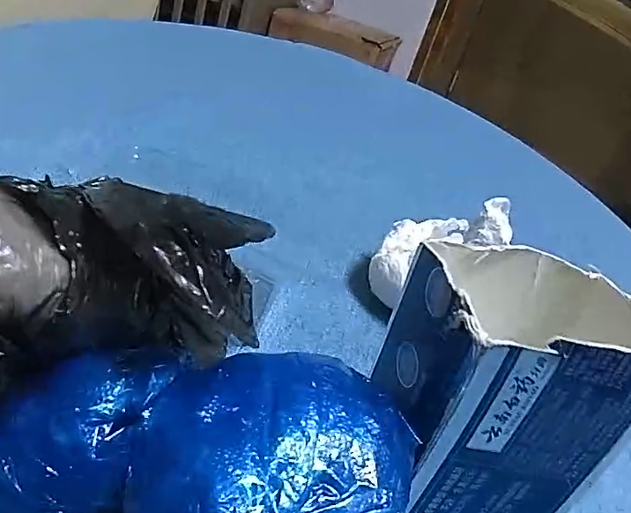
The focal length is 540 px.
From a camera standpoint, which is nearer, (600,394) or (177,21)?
(600,394)

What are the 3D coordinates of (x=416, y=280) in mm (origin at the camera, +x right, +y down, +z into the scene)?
(25, 5, 136)

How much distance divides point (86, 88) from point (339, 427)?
0.35 metres

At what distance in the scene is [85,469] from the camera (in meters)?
0.09

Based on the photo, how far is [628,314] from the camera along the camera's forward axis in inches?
4.72

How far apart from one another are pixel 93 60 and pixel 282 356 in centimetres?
40.4

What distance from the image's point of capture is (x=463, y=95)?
2.47m

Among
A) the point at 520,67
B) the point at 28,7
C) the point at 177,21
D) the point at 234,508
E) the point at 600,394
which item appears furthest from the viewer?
the point at 520,67

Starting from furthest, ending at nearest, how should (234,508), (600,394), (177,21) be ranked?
(177,21)
(600,394)
(234,508)

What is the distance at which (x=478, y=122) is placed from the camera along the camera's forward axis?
585 millimetres

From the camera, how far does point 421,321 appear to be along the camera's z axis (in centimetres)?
13.1

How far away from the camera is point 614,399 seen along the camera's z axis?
4.47 inches

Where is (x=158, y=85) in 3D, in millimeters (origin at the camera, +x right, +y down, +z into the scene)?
(-115, -138, 396)

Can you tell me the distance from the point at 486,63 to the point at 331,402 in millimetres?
2572

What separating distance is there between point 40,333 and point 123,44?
1.491ft

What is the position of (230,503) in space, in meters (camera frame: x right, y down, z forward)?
(-0.014, 0.043, 0.087)

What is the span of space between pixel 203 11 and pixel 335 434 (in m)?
2.08

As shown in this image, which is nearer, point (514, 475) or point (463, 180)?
point (514, 475)

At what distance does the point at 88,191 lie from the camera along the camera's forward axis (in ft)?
0.35

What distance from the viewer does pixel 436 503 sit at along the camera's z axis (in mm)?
137

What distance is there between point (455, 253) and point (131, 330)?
0.08m

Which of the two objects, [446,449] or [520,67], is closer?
[446,449]

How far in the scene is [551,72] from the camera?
2265 millimetres
